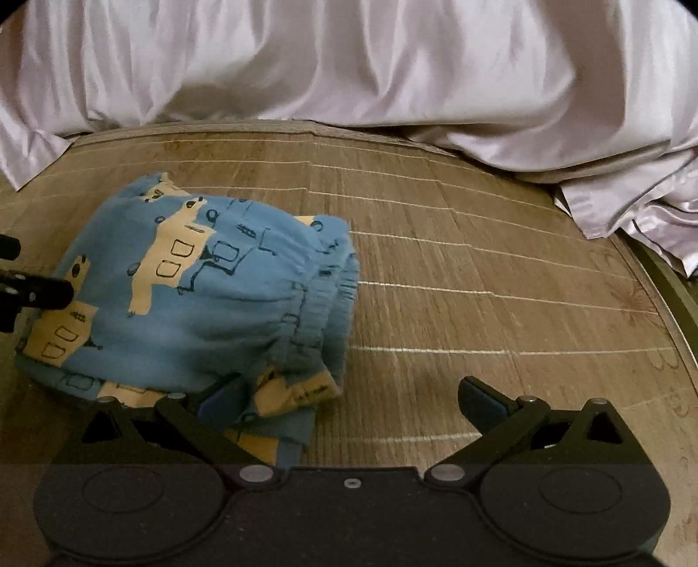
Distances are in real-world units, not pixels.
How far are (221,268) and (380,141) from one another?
1.123 feet

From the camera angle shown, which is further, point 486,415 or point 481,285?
point 481,285

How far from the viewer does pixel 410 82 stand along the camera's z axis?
1.154 ft

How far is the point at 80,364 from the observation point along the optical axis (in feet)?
0.410

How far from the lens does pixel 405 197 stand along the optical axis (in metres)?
0.325

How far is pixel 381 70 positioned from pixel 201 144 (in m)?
0.258

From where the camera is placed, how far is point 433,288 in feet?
0.784

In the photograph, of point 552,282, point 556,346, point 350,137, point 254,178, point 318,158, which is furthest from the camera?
point 350,137

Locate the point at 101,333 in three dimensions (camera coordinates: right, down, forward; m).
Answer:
(-0.135, 0.017, 0.137)

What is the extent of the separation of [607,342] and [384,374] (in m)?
0.226

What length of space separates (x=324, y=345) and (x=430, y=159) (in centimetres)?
35.3

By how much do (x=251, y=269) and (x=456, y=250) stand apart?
0.188m

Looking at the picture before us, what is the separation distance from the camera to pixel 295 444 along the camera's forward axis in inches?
5.38

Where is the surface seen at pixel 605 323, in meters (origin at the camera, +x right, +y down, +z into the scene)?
(0.251, 0.021, 0.251)

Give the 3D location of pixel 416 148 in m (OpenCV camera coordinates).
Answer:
(0.091, -0.220, 0.423)

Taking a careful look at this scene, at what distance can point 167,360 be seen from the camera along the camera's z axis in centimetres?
13.7

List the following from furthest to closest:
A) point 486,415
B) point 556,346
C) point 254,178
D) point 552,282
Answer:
point 254,178
point 552,282
point 556,346
point 486,415

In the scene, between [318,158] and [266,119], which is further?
[266,119]

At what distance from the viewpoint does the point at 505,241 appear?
30.6 cm

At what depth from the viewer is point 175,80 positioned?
0.362m

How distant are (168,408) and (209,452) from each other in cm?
2.5

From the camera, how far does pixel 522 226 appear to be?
338 mm

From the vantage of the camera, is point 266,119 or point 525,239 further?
point 266,119
